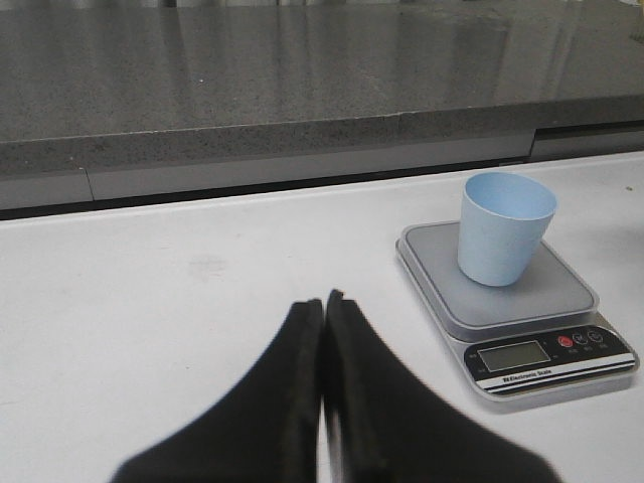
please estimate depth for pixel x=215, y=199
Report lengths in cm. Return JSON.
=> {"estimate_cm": 61.8}
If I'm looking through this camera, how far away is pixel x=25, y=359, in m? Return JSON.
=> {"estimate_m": 0.410}
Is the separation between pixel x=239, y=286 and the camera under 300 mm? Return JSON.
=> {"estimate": false}
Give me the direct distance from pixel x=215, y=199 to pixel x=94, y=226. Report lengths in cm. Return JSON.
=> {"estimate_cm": 14.1}
